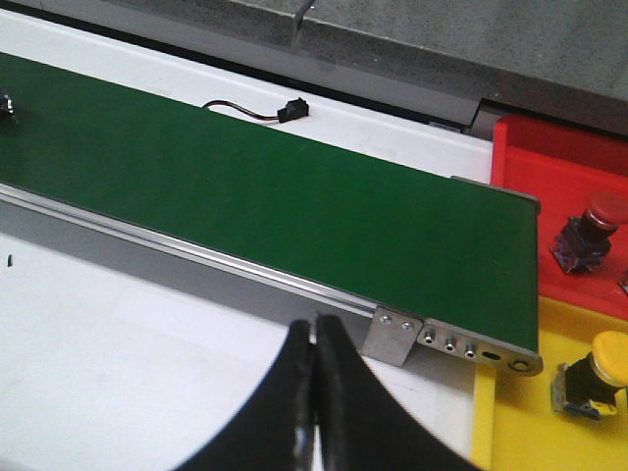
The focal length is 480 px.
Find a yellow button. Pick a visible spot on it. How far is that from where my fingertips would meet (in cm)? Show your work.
Where the fingertips would meet: at (323, 356), depth ≈ 11.7 cm
Yellow button: at (611, 342), depth ≈ 32.3 cm
Forward = object depth - fingertip depth = 32.3 - 11.7 = 20.6 cm
Right of the fingertips ≈ 19.6 cm
Down from the fingertips ≈ 4.7 cm
Straight-line distance = √(forward² + right² + down²) = √(20.6² + 19.6² + 4.7²) = 28.8 cm
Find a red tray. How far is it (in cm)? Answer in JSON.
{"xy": [559, 164], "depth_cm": 56.3}
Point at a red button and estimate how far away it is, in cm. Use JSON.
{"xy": [609, 205], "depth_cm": 40.9}
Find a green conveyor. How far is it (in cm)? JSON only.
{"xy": [424, 244], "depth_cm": 37.3}
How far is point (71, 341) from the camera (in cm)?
36.7
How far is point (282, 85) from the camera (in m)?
0.62
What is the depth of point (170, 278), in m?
0.41
